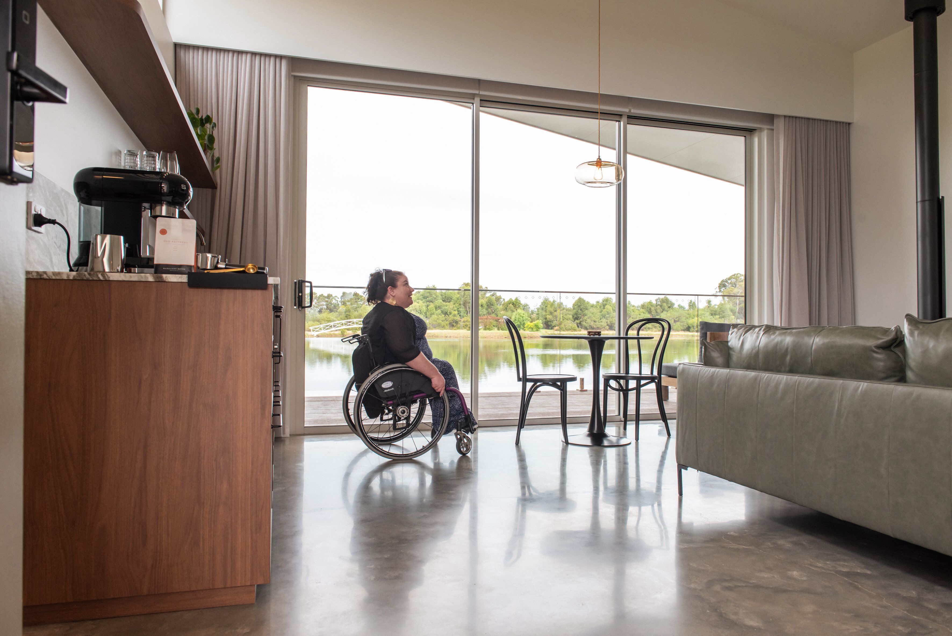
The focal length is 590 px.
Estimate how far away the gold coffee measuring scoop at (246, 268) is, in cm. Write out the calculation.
Opposite edges: (205, 270), (257, 270)
True size ≈ 15.5 cm
Apparent size = 257 − 205 = 52 px
Depth = focal length × true size ÷ apparent size = 590 × 15.5 ÷ 52 = 175.9 cm
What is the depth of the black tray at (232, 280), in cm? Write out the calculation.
Opposite edges: (187, 279), (268, 281)
True size ≈ 21.4 cm
Apparent size = √((268 − 187)² + (281 − 279)²) = 81 px
Depth = focal length × true size ÷ apparent size = 590 × 21.4 ÷ 81 = 155.9 cm
